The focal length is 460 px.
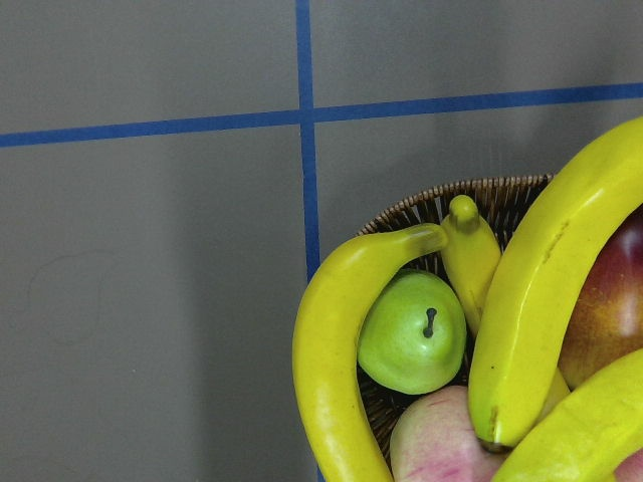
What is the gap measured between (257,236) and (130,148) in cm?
12.0

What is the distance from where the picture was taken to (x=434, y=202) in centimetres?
29.2

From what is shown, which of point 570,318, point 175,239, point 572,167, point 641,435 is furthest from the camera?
point 175,239

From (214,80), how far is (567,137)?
0.825 feet

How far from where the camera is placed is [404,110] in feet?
1.070

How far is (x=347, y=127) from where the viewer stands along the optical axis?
33.2cm

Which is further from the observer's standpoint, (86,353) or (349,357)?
(86,353)

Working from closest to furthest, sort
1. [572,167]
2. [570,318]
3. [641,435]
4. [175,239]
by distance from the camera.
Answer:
[641,435] → [572,167] → [570,318] → [175,239]

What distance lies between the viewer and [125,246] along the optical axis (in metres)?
0.358

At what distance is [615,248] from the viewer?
258mm

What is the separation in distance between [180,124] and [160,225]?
78 millimetres

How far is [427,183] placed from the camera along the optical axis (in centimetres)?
32.7

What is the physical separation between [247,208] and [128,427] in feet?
0.655

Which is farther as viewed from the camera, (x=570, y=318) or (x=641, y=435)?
(x=570, y=318)

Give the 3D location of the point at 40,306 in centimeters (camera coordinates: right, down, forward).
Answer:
(-22.5, 5.4, 37.0)

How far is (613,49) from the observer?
307 millimetres

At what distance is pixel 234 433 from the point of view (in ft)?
1.167

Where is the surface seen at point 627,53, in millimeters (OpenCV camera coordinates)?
(203, -123, 306)

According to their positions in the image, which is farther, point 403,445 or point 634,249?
point 403,445

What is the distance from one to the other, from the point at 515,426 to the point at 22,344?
1.209 ft

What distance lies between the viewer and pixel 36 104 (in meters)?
0.360

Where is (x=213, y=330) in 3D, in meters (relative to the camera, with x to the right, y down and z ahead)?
(-0.082, 0.070, 0.353)

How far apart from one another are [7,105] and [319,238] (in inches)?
10.59
